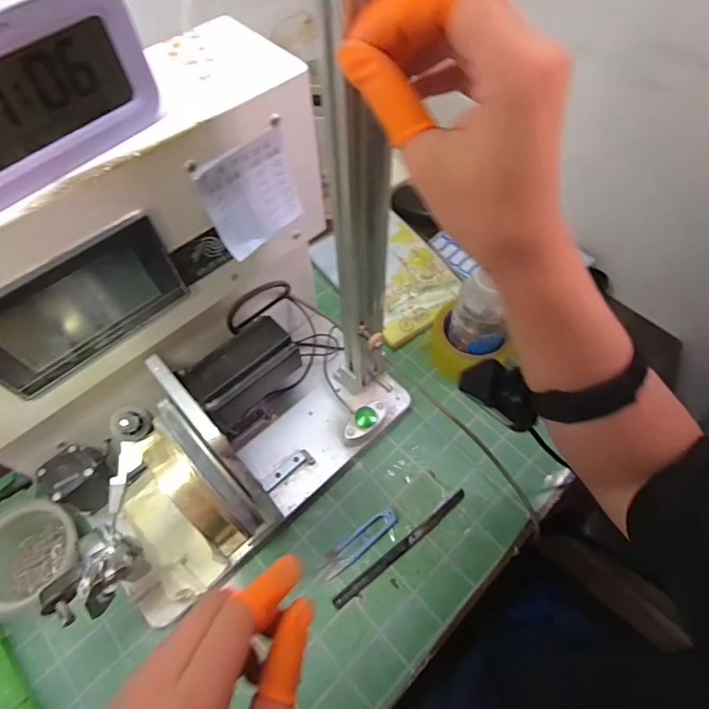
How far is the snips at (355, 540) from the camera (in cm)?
48.2
